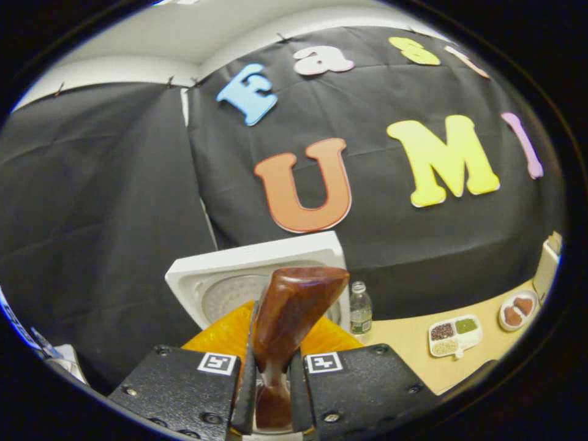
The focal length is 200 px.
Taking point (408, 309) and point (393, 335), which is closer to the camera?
point (393, 335)

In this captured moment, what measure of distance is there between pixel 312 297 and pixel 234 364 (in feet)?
0.159

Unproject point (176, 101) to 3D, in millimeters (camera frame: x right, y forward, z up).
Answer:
(-717, 878, 882)

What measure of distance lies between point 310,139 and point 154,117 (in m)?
0.895

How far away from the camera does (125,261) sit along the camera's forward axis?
0.517 metres

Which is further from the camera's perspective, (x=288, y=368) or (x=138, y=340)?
(x=138, y=340)

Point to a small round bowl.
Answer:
(517,309)

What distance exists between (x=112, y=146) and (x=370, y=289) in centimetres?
123.3

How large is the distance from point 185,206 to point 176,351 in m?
0.854

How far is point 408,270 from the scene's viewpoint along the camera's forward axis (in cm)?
51.9

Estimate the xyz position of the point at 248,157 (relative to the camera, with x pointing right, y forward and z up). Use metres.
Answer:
(-0.160, 0.681, 0.264)

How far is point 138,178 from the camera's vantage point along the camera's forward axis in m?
0.639

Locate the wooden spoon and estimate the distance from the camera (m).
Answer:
(293, 318), 0.066 m

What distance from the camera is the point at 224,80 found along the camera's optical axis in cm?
68.7

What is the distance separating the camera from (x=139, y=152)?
2.154ft

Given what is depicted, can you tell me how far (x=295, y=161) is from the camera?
617mm

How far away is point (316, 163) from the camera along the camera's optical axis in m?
0.597

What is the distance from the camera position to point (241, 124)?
683mm

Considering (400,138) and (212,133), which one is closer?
(400,138)

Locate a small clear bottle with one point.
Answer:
(360, 309)
